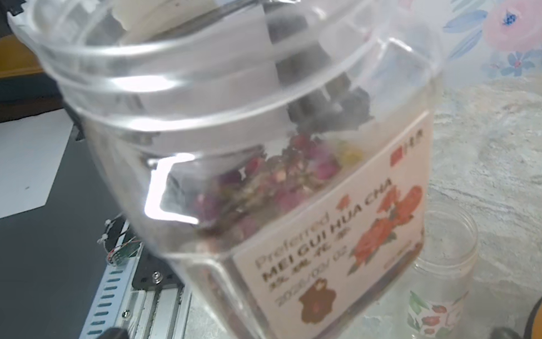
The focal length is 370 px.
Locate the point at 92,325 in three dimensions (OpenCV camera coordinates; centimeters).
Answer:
(-21.8, 17.8, 51.3)

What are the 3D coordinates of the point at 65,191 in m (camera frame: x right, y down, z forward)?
(-0.353, 0.031, 0.705)

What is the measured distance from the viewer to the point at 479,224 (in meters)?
0.49

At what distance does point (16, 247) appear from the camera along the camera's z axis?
634 mm

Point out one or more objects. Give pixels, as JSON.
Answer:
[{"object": "small slim jar", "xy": [439, 263]}]

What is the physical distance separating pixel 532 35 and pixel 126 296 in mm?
838

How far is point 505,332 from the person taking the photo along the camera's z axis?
8.7 centimetres

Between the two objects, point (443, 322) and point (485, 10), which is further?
point (485, 10)

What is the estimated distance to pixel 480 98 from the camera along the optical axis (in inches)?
26.64

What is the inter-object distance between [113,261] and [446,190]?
49.2 centimetres

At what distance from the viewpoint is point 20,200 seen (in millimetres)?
712

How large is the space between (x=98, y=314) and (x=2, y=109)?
67.4 centimetres

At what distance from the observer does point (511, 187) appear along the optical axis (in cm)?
52.3

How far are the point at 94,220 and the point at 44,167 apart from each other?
8.13 inches

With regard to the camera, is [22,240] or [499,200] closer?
[499,200]

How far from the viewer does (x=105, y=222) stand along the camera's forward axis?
0.63 meters

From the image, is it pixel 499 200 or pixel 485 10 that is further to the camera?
pixel 485 10

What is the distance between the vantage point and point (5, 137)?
2.857ft
